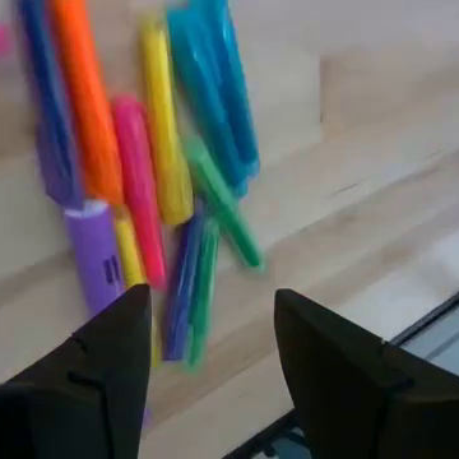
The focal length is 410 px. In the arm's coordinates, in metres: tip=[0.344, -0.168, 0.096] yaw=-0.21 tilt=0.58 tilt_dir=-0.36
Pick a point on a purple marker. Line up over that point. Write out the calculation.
Purple marker: pixel (91, 228)
Going straight down, the gripper lands at: (109, 219)
Gap right in the image ≈ -0.008 m
Gap up in the image ≈ -0.002 m
Image right, in the arm's axes = (cos(yaw), sin(yaw)) = (cos(-0.21), sin(-0.21)) = (0.978, -0.208)
Image up, in the arm's axes = (-sin(yaw), cos(yaw)) = (0.208, 0.978)
Move = gap right × image right + gap up × image up = -0.008 × (0.978, -0.208) + (-0.002) × (0.208, 0.978) = (-0.008, 0.000) m
Target = tip + move = (0.344, -0.168) + (-0.008, 0.000) = (0.336, -0.168) m
Length of the move = √((-0.008)² + 0.000²) = 0.008 m
Lined up to begin with (within 0.02 m)? 0.008 < 0.02, so yes
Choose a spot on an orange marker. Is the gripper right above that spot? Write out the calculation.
Orange marker: pixel (79, 56)
Going straight down, the gripper lands at: (109, 219)
Gap right in the image ≈ -0.003 m
Gap up in the image ≈ 0.060 m
Image right, in the arm's axes = (cos(yaw), sin(yaw)) = (cos(-0.21), sin(-0.21)) = (0.978, -0.208)
Image up, in the arm's axes = (-sin(yaw), cos(yaw)) = (0.208, 0.978)
Move = gap right × image right + gap up × image up = -0.003 × (0.978, -0.208) + 0.060 × (0.208, 0.978) = (0.010, 0.059) m
Target = tip + move = (0.344, -0.168) + (0.010, 0.059) = (0.354, -0.109) m
Length of the move = √(0.010² + 0.059²) = 0.060 m
Lined up (within 0.02 m)? 0.060 ≥ 0.02, so no
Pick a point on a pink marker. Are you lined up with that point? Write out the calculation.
Pink marker: pixel (128, 109)
Going straight down, the gripper lands at: (109, 219)
Gap right in the image ≈ 0.015 m
Gap up in the image ≈ 0.041 m
Image right, in the arm's axes = (cos(yaw), sin(yaw)) = (cos(-0.21), sin(-0.21)) = (0.978, -0.208)
Image up, in the arm's axes = (-sin(yaw), cos(yaw)) = (0.208, 0.978)
Move = gap right × image right + gap up × image up = 0.015 × (0.978, -0.208) + 0.041 × (0.208, 0.978) = (0.023, 0.037) m
Target = tip + move = (0.344, -0.168) + (0.023, 0.037) = (0.367, -0.131) m
Length of the move = √(0.023² + 0.037²) = 0.044 m
Lined up (within 0.02 m)? 0.044 ≥ 0.02, so no
